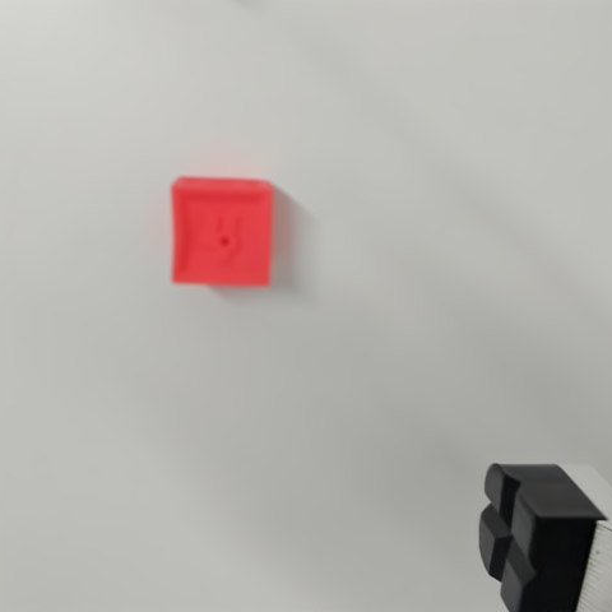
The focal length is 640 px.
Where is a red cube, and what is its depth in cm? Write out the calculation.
Position in the image: (223, 216)
Endpoints: (174, 230), (270, 233)
Span in pixels = √((270 − 174)² + (233 − 230)²) = 96 px
Actual span ≈ 5.2 cm
Depth = focal length × actual span / span in pixels = 640 × 5.2 / 96 = 34.7 cm
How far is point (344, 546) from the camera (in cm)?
45.5
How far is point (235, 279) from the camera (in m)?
0.353
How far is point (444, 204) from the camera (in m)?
0.390
